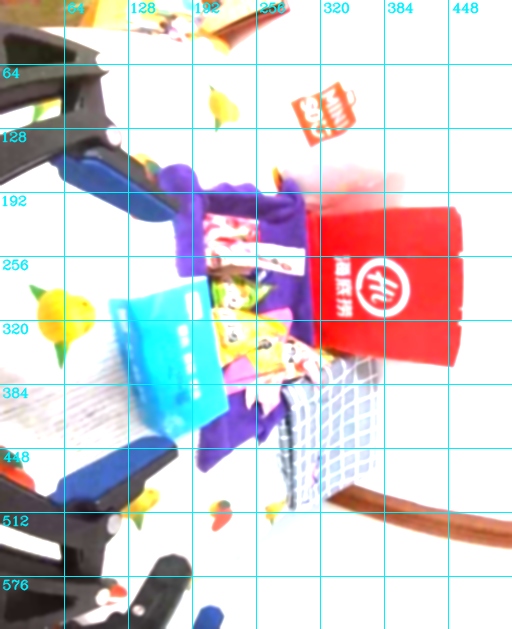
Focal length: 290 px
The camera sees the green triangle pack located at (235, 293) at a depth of 35 cm.
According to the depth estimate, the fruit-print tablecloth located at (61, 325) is 23 cm from the camera.
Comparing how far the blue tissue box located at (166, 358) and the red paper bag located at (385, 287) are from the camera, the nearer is the blue tissue box.
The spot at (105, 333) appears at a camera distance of 27 cm.
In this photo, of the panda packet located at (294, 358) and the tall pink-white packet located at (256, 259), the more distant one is the panda packet.
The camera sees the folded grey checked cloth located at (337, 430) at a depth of 55 cm.
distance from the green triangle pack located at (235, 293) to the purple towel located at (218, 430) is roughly 18 cm
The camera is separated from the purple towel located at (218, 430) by 35 cm.
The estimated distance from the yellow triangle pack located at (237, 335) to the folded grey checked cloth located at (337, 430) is 36 cm.
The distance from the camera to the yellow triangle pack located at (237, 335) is 32 cm.
